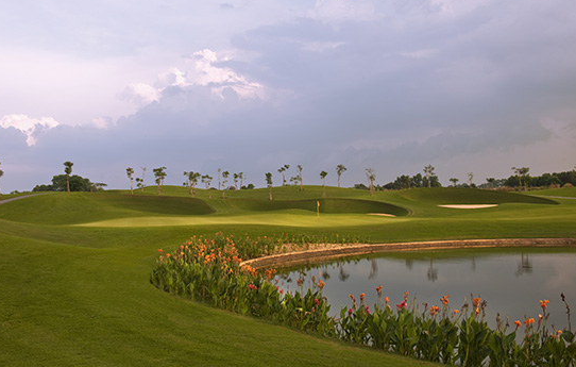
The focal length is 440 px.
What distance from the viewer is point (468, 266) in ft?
64.7

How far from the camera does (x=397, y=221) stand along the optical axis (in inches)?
1433

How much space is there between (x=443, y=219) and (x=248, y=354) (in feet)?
104

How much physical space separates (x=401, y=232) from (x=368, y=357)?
2306cm

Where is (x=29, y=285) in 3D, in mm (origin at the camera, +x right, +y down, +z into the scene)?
(-6484, 2561, 10798)

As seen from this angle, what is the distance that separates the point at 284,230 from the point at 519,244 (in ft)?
47.5

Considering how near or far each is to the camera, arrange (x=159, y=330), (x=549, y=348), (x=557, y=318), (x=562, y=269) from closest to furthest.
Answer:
1. (x=549, y=348)
2. (x=159, y=330)
3. (x=557, y=318)
4. (x=562, y=269)

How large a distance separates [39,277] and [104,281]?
5.45ft

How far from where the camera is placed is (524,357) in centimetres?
659

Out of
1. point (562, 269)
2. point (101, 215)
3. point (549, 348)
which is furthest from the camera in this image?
point (101, 215)

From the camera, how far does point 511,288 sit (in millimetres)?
14920

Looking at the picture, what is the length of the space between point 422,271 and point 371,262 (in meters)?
3.71

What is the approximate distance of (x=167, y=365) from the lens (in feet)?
20.7

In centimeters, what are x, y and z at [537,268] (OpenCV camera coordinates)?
(1083, 371, 1897)

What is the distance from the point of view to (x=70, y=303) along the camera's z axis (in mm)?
9569

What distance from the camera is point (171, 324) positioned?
8.47 meters

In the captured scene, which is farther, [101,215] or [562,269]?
[101,215]

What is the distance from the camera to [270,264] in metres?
21.5

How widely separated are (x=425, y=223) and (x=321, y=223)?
8.99 metres

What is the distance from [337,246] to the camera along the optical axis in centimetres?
2534

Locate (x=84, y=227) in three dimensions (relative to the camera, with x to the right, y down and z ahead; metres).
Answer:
(-12.57, 2.71, 26.74)

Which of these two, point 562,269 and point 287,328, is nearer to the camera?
point 287,328

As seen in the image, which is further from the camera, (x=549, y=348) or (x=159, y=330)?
(x=159, y=330)
